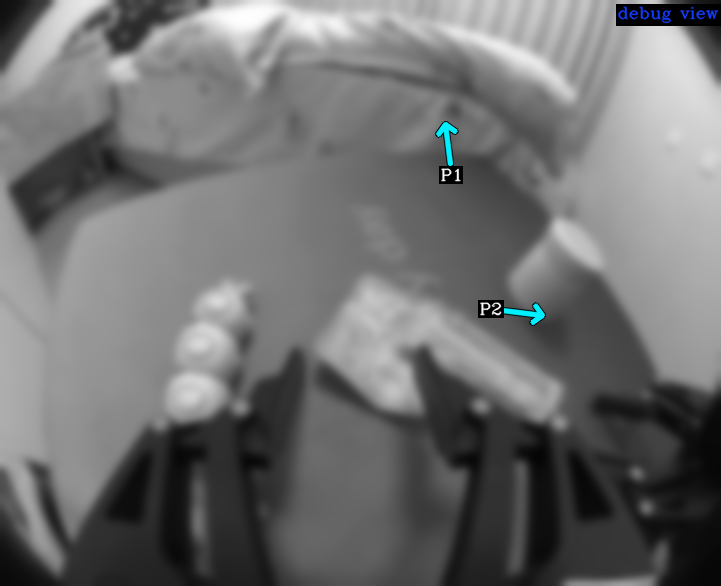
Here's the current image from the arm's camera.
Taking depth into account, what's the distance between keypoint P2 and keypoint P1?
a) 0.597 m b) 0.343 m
b
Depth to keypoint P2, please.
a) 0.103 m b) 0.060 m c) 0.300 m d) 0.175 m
d
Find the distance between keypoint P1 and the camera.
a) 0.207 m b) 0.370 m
b
